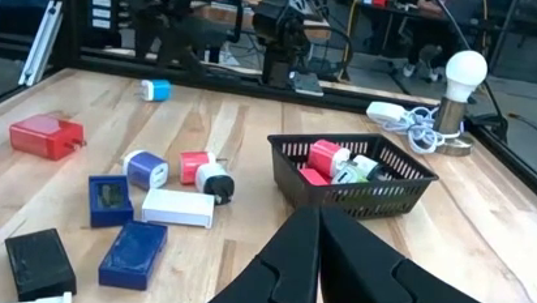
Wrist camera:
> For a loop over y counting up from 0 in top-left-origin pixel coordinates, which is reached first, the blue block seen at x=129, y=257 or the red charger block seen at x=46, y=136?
the red charger block
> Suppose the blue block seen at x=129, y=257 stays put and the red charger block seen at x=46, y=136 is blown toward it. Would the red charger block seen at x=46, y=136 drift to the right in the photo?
yes
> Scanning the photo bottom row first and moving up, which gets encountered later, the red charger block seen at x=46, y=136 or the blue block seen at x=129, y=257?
the red charger block
